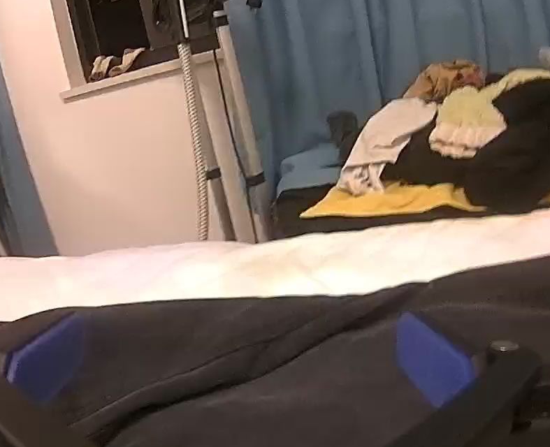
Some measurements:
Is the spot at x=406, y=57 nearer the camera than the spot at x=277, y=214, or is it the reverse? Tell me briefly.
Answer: That would be the spot at x=277, y=214.
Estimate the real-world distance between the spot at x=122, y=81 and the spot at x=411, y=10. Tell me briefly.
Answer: I get 0.99 m.
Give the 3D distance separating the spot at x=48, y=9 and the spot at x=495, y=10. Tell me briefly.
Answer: I get 1.52 m.
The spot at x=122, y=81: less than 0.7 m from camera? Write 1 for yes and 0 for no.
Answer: 0
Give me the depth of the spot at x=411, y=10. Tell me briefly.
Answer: The spot at x=411, y=10 sits about 1.37 m away.
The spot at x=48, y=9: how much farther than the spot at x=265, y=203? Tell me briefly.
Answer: Close to 0.33 m.
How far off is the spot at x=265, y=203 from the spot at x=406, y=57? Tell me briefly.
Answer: 0.59 m or so.
